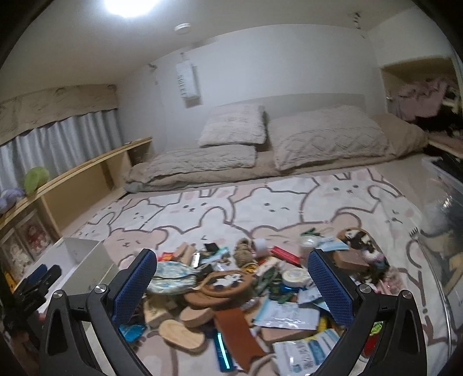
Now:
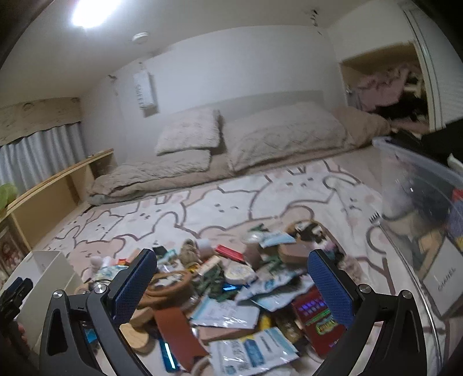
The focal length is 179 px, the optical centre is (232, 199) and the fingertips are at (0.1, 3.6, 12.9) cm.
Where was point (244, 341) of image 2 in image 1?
[308, 341]
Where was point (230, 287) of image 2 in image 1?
[286, 289]
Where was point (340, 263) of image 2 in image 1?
[387, 273]
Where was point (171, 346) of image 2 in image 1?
[230, 346]
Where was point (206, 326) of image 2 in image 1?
[270, 328]
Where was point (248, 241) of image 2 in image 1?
[304, 245]
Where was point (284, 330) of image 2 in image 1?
[339, 331]
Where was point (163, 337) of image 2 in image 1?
[221, 337]
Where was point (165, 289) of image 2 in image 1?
[226, 290]
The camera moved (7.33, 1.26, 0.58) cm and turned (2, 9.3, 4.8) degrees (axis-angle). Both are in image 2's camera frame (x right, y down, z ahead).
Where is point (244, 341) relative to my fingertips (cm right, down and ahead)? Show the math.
Match in image 1: (308, 341)
Lens distortion: too large to triangulate
Depth: about 16.5 cm
Right of the camera: about 1.4 cm
Down from the camera: about 17.1 cm
From the fingertips = (right, down, depth) - fingertips = (1.4, 17.1, 16.5) - (0.1, 3.6, 12.9) = (1.3, 13.5, 3.6) cm
Would closing now pinch that exact spot? no
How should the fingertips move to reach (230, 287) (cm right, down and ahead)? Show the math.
Match in image 1: (286, 289)
Lens distortion: too large to triangulate
Depth: about 29.6 cm
Right of the camera: about -0.5 cm
Down from the camera: about 15.9 cm
From the fingertips = (right, down, depth) - fingertips = (-0.5, 15.9, 29.6) - (0.1, 3.6, 12.9) = (-0.6, 12.3, 16.7) cm
Would closing now pinch that exact spot? no
